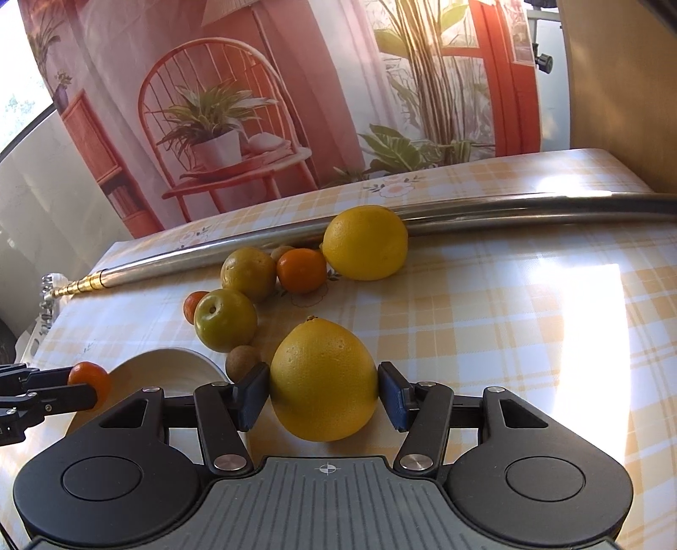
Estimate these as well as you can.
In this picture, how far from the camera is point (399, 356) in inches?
7.4 inches
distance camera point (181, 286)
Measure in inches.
13.0 inches
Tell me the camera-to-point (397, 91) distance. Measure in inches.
19.6 inches
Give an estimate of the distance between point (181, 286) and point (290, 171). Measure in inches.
18.2 inches
